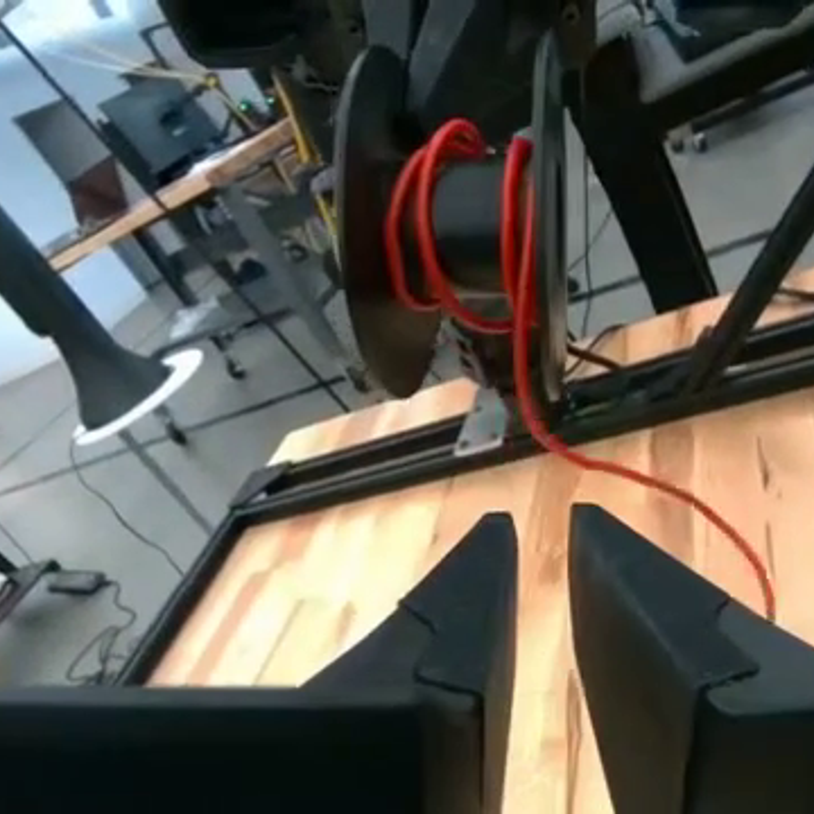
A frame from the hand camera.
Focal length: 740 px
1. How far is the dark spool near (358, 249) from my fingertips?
6.3 cm.
